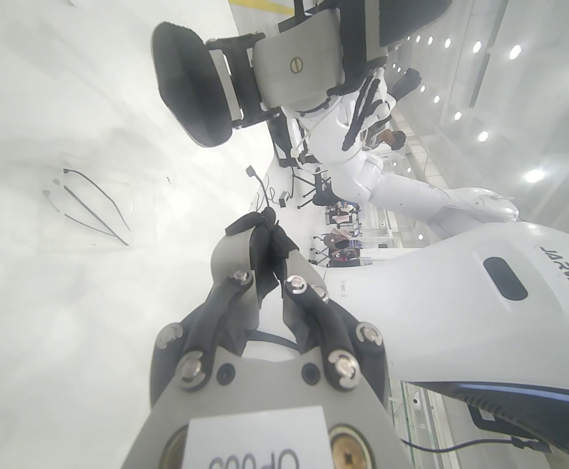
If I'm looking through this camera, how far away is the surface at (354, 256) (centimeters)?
397.7
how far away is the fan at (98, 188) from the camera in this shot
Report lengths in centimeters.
24.0
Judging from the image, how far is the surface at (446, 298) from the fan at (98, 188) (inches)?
19.9
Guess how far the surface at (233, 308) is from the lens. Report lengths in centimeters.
8.2
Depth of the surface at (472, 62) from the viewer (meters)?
4.001
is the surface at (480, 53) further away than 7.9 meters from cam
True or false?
false
